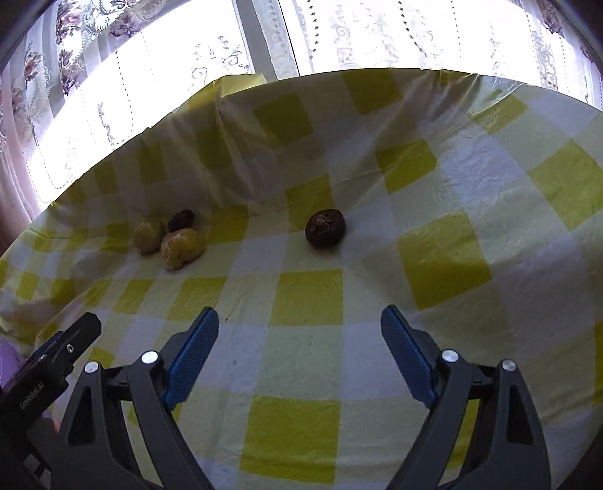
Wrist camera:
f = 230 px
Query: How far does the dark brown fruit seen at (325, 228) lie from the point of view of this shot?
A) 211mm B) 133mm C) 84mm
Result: A)
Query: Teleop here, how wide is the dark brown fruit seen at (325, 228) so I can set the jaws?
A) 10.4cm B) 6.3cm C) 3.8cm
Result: C)
